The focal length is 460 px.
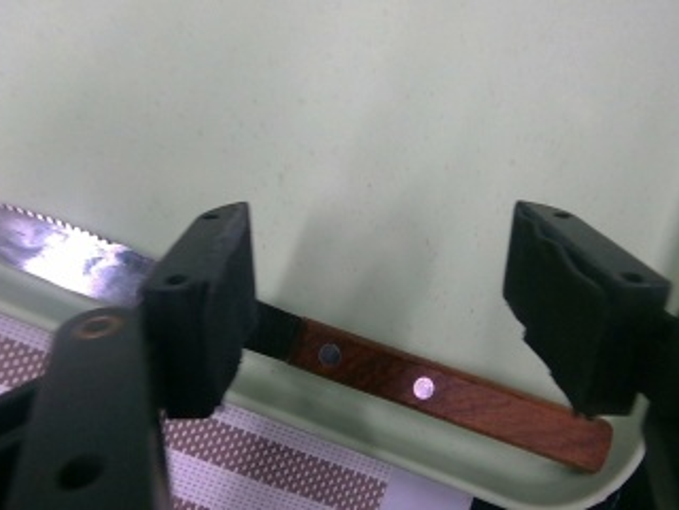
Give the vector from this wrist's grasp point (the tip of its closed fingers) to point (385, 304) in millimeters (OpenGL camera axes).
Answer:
(6, -19, -26)

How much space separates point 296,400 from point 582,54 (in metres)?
0.142

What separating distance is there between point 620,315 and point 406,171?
0.255 feet

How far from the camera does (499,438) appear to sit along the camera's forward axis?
0.427ft

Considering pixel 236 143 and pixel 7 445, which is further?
pixel 236 143

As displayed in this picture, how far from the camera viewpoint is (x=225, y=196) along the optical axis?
12.8 centimetres

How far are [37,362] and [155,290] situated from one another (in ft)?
0.258

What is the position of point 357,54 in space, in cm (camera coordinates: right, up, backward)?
(0.5, 6.0, -13.6)

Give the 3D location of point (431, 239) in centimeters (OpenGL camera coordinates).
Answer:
(2.8, 0.5, -13.7)

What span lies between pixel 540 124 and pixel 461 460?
0.349 ft

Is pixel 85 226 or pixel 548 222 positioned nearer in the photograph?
pixel 548 222

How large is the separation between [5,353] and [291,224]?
8.2 centimetres

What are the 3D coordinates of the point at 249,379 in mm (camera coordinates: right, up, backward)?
(-24, -33, -125)

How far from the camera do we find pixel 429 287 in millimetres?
136

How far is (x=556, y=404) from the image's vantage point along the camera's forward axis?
5.26 inches

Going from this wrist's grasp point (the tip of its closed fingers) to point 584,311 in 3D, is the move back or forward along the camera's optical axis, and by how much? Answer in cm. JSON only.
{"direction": "back", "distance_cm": 3.0}

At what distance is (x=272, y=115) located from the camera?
13.1 cm

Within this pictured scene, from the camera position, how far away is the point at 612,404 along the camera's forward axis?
0.255ft

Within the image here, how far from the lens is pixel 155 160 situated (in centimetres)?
12.6

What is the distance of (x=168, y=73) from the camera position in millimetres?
127

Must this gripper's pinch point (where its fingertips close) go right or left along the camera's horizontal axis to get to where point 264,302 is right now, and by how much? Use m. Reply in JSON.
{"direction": "left", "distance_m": 0.028}

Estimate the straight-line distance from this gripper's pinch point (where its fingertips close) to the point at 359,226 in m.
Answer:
0.026

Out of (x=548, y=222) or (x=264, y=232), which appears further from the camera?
(x=264, y=232)

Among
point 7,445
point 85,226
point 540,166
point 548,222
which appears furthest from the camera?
point 540,166

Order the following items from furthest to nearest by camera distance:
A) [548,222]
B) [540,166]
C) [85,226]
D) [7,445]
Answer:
[540,166] > [85,226] > [548,222] > [7,445]

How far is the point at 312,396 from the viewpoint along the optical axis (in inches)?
5.03

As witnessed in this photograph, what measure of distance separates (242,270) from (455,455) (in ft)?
0.294
